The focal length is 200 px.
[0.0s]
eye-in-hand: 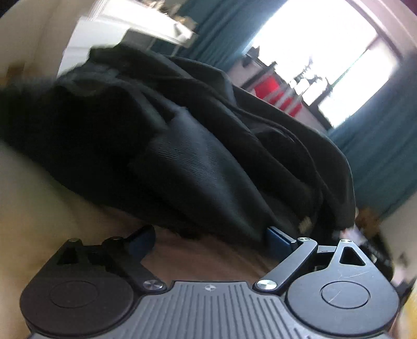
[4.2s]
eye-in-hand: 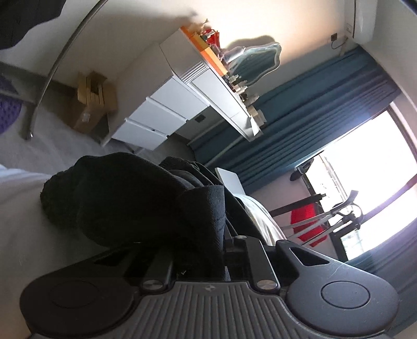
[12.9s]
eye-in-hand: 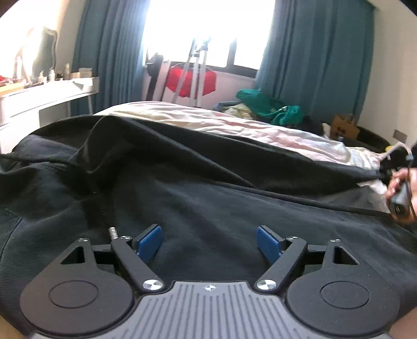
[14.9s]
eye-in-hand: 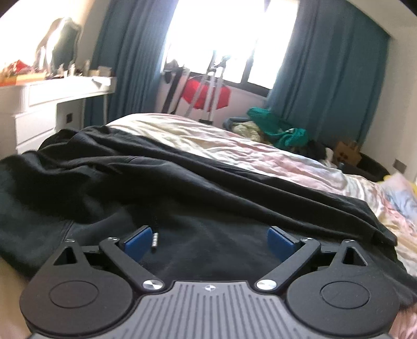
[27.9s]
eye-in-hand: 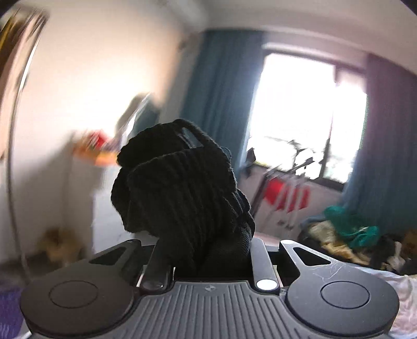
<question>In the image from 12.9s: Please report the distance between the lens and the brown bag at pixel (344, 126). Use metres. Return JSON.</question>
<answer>{"estimate_m": 1.48}</answer>
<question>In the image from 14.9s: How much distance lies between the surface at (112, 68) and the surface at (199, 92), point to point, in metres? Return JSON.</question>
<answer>{"estimate_m": 1.16}</answer>
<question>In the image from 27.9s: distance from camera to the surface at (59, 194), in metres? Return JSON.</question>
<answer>{"estimate_m": 1.15}</answer>
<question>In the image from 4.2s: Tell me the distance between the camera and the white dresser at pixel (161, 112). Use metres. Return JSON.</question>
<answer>{"estimate_m": 1.09}</answer>
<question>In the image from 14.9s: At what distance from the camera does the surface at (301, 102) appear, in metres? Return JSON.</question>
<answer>{"estimate_m": 1.65}</answer>
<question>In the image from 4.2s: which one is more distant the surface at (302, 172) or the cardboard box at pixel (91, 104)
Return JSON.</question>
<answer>{"estimate": "surface at (302, 172)"}</answer>
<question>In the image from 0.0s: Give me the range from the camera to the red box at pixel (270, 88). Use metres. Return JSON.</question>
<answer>{"estimate_m": 1.22}</answer>
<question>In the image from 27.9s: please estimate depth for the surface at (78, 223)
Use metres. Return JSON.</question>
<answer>{"estimate_m": 1.11}</answer>
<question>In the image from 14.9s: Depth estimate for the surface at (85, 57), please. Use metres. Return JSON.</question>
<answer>{"estimate_m": 1.40}</answer>
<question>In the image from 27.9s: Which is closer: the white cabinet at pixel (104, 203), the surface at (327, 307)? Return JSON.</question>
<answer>{"estimate": "surface at (327, 307)"}</answer>
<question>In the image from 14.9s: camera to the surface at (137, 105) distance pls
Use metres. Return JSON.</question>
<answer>{"estimate_m": 1.78}</answer>
